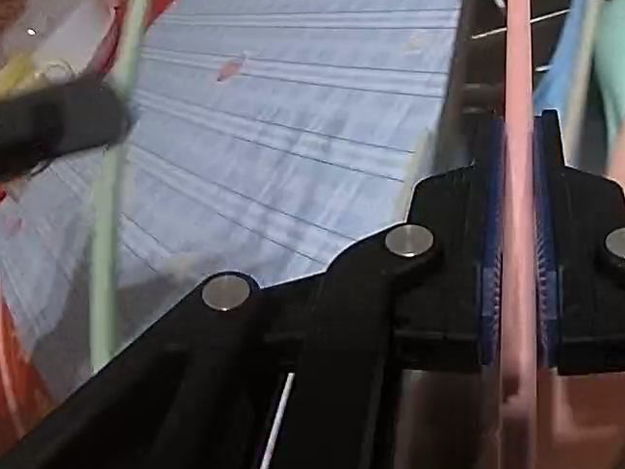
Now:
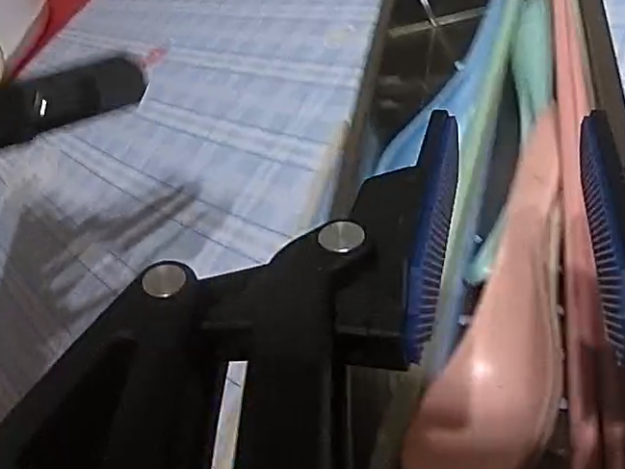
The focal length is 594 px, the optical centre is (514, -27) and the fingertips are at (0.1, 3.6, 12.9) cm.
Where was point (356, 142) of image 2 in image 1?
[443, 150]
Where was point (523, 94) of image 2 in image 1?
[608, 95]
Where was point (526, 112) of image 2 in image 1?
[612, 112]
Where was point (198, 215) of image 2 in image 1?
[283, 228]
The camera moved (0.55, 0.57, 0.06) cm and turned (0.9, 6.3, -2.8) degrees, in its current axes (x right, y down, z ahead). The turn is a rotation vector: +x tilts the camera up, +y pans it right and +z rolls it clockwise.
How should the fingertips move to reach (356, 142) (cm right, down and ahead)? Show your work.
In image 1: (443, 150)
Lens distortion: too large to triangulate
Depth by eye ≈ 19.3 cm
Right of the camera ≈ -5.4 cm
Down from the camera ≈ 5.8 cm
From the fingertips = (right, down, depth) − fingertips = (-5.4, 5.8, 19.3) − (0.1, 3.6, 12.9) = (-5.5, 2.2, 6.4) cm
Would closing now pinch that exact spot? no
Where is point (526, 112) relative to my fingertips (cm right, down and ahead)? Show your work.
In image 1: (612, 112)
Lens distortion: too large to triangulate
Depth by eye ≈ 21.8 cm
Right of the camera = (x − centre x) × depth ÷ focal length = (526 − 514) × 21.8 ÷ 594 = 0.4 cm
Down from the camera = (y − centre y) × depth ÷ focal length = (112 − (-27)) × 21.8 ÷ 594 = 5.1 cm
From the fingertips = (right, down, depth) − fingertips = (0.4, 5.1, 21.8) − (0.1, 3.6, 12.9) = (0.3, 1.5, 8.9) cm
Would closing now pinch that exact spot? no
